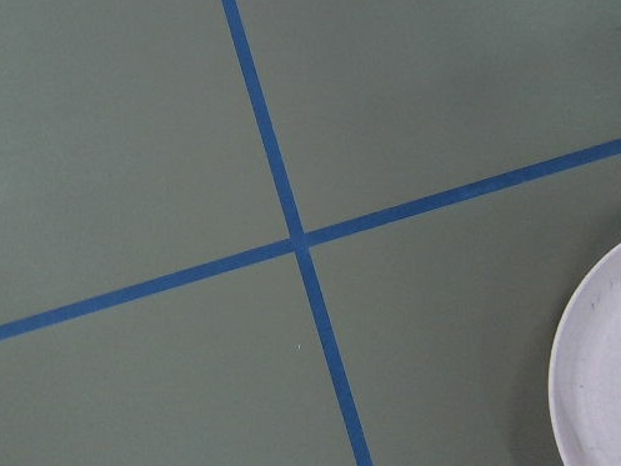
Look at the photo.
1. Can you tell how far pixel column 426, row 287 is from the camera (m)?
0.398 meters
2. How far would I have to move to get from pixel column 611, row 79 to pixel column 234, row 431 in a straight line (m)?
0.355 meters
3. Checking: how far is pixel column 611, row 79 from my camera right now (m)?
0.408 meters
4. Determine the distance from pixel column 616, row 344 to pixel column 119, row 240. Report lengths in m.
0.341 meters
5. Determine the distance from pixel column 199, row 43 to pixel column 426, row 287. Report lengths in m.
0.239 meters
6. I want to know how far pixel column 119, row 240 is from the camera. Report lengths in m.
0.407 meters
